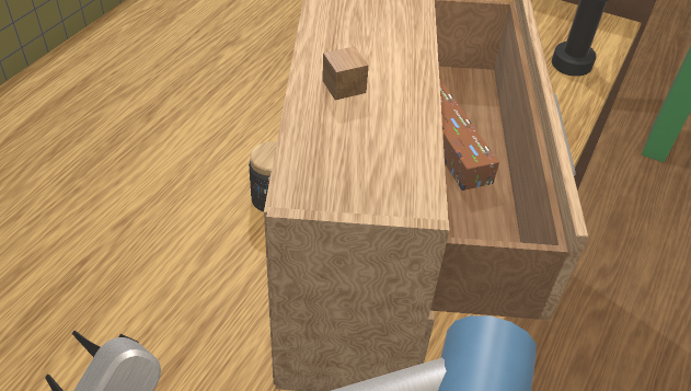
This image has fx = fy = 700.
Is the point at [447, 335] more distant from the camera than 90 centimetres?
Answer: no
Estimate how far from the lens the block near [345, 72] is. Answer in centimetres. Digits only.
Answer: 77.3
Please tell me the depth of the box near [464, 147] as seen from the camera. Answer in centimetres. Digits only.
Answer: 92.7
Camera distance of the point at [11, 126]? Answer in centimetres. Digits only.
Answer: 124.0
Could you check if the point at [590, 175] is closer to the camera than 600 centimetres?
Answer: yes
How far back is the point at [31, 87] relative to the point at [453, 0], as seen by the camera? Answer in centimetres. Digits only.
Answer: 28.2
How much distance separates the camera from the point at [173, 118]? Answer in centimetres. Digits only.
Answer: 127.5
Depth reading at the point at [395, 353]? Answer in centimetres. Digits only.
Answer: 82.7
